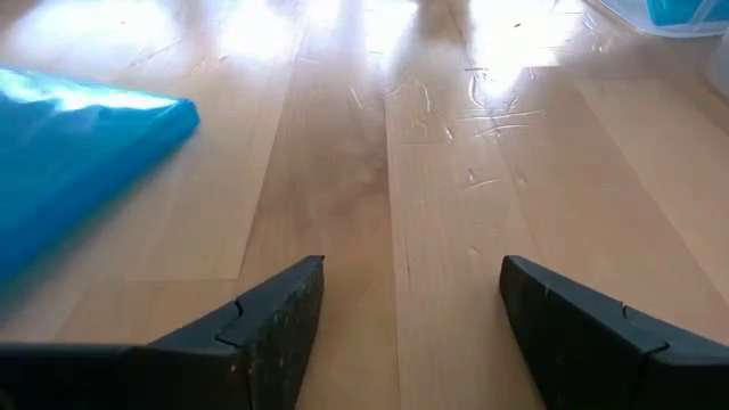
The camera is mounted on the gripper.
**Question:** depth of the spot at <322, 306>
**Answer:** 10.0 centimetres.

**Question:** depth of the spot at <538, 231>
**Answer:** 11.4 centimetres.

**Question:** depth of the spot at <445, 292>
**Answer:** 10.1 centimetres.

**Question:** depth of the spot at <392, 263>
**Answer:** 10.7 centimetres.

